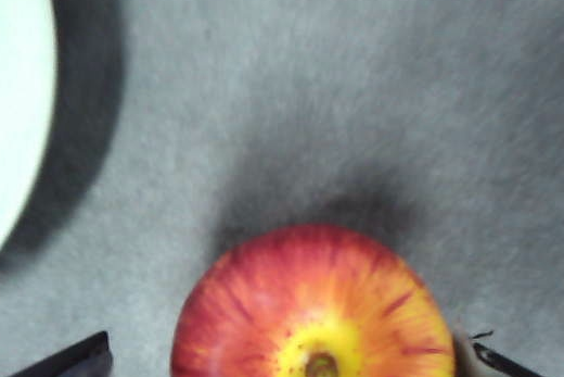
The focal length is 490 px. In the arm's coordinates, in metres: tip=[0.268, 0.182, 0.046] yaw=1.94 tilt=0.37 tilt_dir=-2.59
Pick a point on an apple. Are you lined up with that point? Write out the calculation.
Apple: pixel (316, 366)
Spot straight below the gripper: (285, 346)
Error right in the image: about 0.008 m
Error up in the image: about 0.001 m
Image right, in the arm's axes = (cos(yaw), sin(yaw)) = (cos(1.94), sin(1.94)) = (-0.361, 0.933)
Image up, in the arm's axes = (-sin(yaw), cos(yaw)) = (-0.933, -0.361)
Move = error right * image right + error up * image up = 0.008 * (-0.361, 0.933) + 0.001 * (-0.933, -0.361) = (-0.004, 0.007) m
Goal = tip + move = (0.268, 0.182) + (-0.004, 0.007) = (0.264, 0.189) m
Length of the move = sqrt((-0.004)^2 + 0.007^2) = 0.008 m
Lined up (within 0.02 m)? 0.008 < 0.02, so yes
